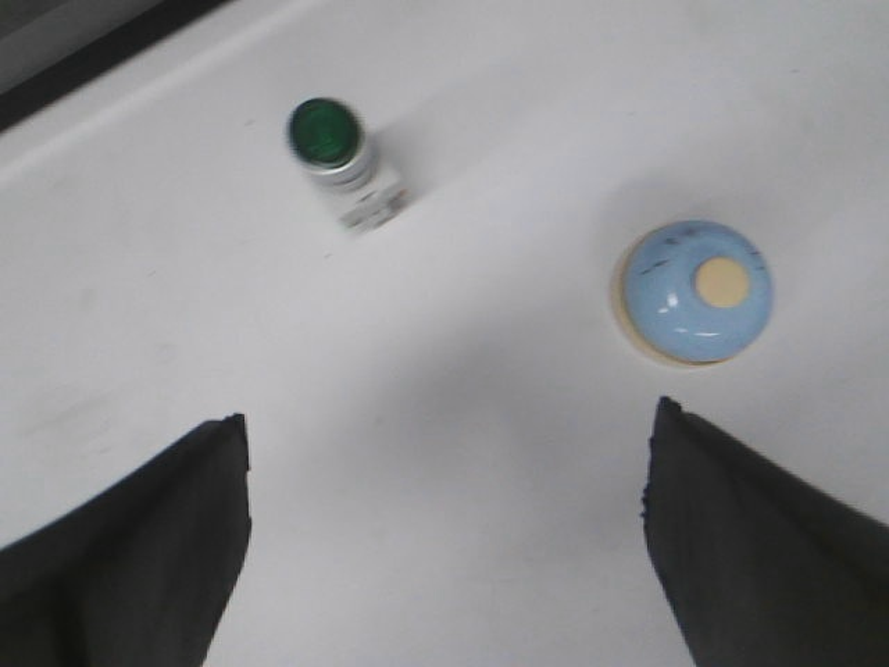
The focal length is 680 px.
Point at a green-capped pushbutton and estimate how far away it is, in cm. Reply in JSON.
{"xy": [325, 131], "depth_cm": 22.8}
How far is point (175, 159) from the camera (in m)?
0.310
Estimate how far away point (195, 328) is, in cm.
30.1
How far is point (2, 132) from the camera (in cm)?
31.3
